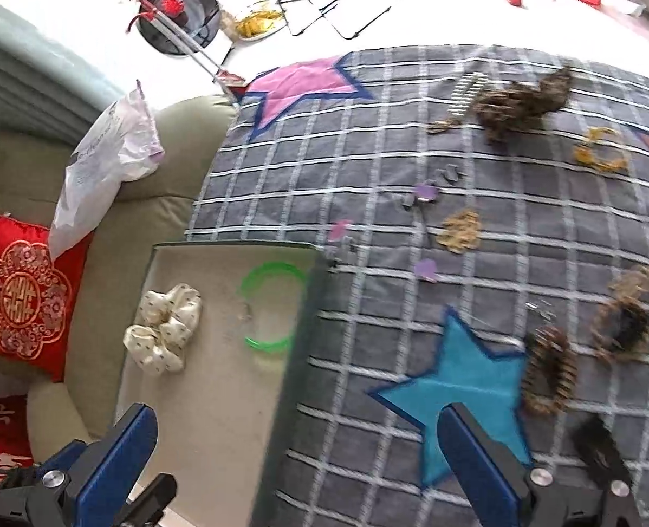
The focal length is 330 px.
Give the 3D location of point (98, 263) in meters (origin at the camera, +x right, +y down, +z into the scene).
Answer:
(-0.504, -0.017, 0.629)

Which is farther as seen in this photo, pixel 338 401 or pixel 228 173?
pixel 228 173

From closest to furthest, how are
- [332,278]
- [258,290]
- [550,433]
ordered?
[550,433] → [332,278] → [258,290]

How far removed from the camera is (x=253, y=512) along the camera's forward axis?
0.642 feet

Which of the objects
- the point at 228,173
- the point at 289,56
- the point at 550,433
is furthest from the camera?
the point at 289,56

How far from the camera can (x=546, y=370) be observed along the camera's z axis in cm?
18.6

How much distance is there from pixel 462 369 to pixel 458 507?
0.10 metres

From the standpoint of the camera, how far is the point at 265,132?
0.39 m

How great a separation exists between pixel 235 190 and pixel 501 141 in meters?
0.29

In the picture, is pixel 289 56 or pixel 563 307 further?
pixel 289 56

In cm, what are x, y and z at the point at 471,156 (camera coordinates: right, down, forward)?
(13.3, -9.9, 27.1)

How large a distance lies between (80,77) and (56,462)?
0.93 metres

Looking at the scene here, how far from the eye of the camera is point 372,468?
0.688 ft

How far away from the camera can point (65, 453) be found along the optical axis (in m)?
0.16

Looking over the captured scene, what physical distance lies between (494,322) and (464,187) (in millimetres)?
116

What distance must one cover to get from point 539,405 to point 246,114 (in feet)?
1.51

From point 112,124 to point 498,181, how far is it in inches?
30.11

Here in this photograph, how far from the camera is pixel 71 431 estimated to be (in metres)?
0.49

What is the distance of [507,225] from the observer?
0.779ft

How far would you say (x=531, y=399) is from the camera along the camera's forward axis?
181 mm

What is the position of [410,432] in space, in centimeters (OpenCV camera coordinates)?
(6.4, 11.8, 21.1)

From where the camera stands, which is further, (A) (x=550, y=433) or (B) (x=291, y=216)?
(B) (x=291, y=216)

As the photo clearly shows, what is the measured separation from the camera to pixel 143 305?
310 mm
